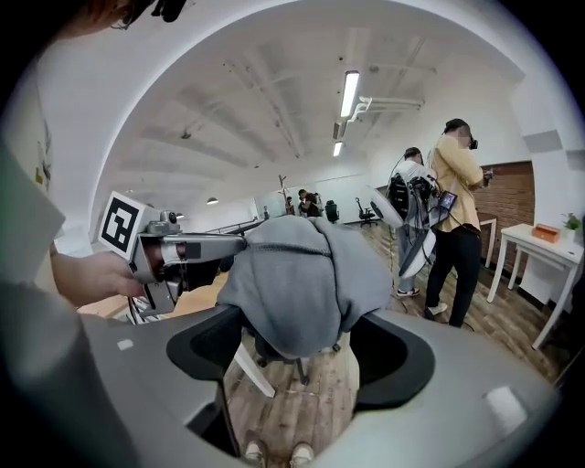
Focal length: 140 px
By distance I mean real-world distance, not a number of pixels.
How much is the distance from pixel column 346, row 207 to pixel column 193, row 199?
26.4 feet
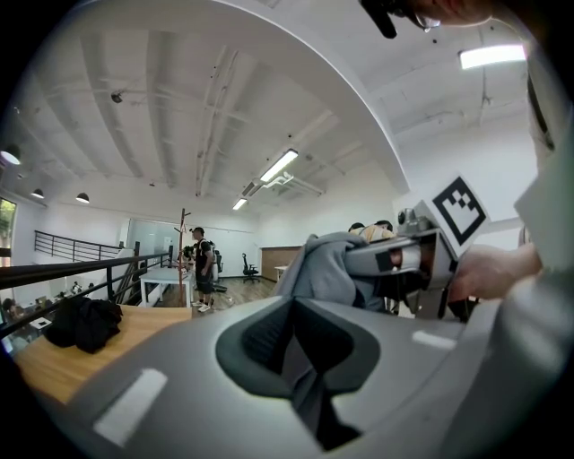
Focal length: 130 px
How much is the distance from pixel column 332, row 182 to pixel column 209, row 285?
12.5 feet
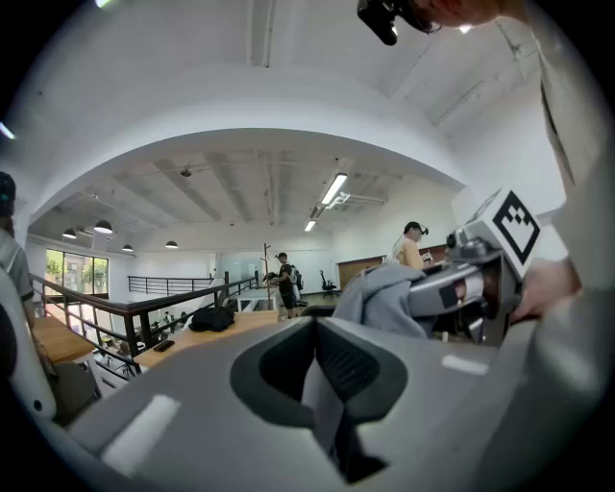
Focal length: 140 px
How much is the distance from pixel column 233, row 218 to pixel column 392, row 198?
21.3 feet
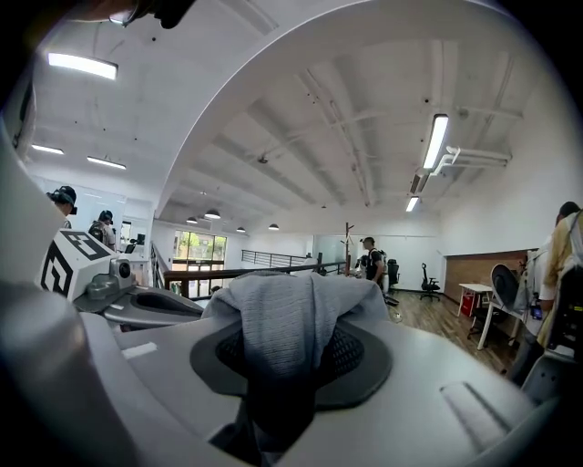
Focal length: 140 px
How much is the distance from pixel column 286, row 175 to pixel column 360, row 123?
10.2 feet
